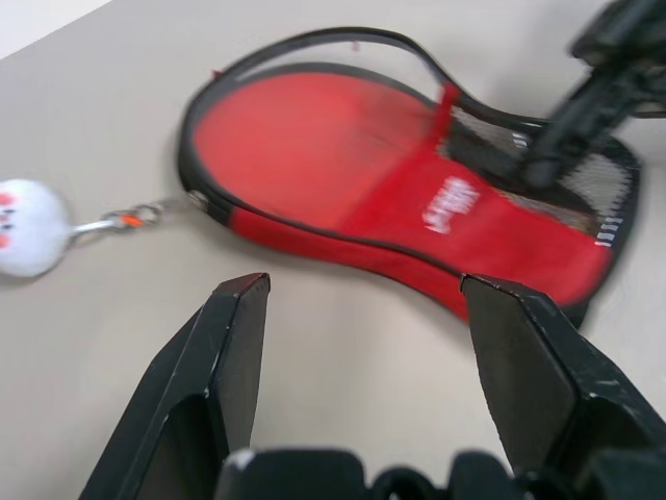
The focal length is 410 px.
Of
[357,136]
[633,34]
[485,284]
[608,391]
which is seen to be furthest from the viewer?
[357,136]

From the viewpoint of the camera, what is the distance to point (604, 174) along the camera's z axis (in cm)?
21.9

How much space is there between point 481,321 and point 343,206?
0.144 metres

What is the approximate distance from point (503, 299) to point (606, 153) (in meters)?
0.195

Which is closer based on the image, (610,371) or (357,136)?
(610,371)

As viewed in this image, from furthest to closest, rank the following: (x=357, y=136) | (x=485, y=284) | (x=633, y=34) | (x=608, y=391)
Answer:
(x=357, y=136) > (x=633, y=34) > (x=485, y=284) > (x=608, y=391)

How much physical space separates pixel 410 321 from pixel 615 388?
0.143 meters

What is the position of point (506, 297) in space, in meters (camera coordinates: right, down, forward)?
(0.034, 0.009, 0.081)

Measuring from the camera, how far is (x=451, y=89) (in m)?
0.239

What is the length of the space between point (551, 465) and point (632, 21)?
216 millimetres

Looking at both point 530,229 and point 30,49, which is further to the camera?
point 30,49

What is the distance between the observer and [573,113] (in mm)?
210

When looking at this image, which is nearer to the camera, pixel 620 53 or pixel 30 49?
pixel 620 53

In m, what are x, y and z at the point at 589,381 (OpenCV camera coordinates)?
(0.038, 0.019, 0.061)

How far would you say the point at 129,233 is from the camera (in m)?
0.225

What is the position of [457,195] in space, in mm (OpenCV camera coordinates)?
(66, -31, 220)

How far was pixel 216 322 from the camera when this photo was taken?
0.232 ft

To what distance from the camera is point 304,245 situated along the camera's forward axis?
0.686 ft

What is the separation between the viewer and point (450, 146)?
9.66 inches

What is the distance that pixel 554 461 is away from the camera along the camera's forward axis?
0.214ft

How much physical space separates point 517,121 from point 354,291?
0.139 meters

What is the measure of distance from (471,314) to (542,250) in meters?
0.119

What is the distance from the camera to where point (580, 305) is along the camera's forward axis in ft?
0.599
